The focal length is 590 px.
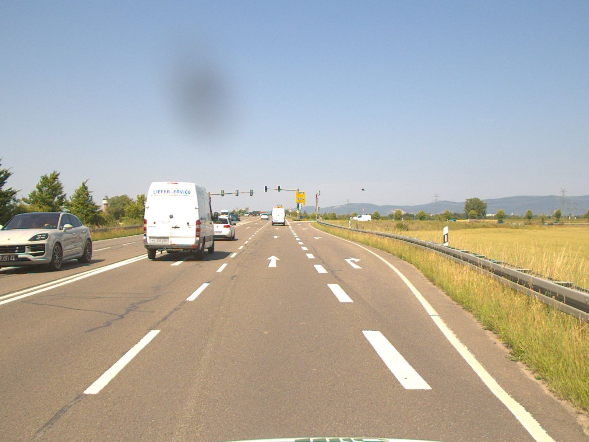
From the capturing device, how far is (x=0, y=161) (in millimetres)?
40926

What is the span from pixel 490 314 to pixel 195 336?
416cm

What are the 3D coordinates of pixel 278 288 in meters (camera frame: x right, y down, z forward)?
(-0.34, 1.39, 12.83)

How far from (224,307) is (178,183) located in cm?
1048

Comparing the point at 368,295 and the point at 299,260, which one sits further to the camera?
the point at 299,260

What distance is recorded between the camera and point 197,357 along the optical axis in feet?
21.6

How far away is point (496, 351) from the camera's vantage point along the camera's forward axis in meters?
6.97

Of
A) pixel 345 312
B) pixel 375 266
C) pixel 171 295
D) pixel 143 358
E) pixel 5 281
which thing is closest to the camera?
pixel 143 358

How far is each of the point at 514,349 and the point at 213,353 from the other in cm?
352

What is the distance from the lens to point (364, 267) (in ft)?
60.2

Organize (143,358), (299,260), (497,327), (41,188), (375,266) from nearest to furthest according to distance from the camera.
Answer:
(143,358), (497,327), (375,266), (299,260), (41,188)

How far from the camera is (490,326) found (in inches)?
333

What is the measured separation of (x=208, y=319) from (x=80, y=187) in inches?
2197

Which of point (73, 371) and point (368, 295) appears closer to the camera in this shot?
point (73, 371)

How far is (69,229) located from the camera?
18504 mm

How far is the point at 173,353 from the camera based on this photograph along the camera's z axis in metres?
6.77

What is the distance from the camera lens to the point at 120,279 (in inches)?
567

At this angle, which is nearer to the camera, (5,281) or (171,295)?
(171,295)

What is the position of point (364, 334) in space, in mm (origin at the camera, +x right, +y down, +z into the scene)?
(933, 1430, 7854)

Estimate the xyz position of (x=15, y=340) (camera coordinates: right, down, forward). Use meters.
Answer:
(-3.44, 1.41, 7.43)

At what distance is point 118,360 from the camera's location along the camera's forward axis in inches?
254

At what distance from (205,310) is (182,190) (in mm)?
10613

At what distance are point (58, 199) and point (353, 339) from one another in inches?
1916
